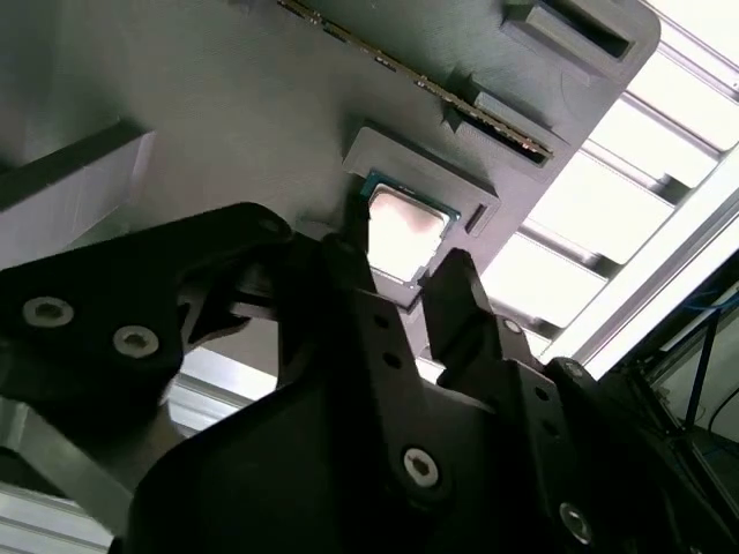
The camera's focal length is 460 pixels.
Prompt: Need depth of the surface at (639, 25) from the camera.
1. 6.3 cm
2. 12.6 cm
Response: 2

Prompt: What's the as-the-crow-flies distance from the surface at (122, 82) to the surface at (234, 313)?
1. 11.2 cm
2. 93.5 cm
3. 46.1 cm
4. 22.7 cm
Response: 1

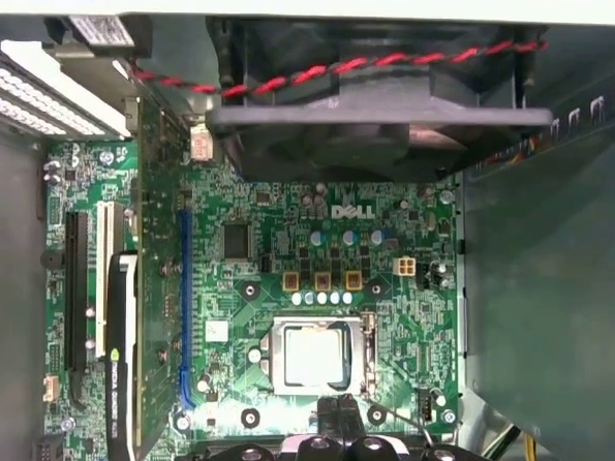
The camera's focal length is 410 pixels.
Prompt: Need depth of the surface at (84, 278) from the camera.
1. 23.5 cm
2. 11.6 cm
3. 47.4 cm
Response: 1

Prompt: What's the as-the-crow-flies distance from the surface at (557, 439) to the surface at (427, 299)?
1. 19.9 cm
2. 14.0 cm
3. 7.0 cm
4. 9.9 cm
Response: 4

